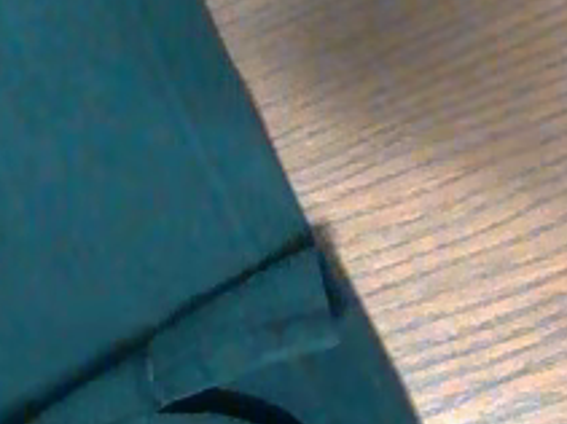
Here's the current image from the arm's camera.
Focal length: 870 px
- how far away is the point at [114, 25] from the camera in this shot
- Estimated at 246 millimeters.
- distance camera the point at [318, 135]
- The camera is 238 millimeters from the point at [318, 135].
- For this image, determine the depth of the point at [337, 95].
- About 238 millimeters.
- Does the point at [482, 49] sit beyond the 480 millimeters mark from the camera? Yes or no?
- No.
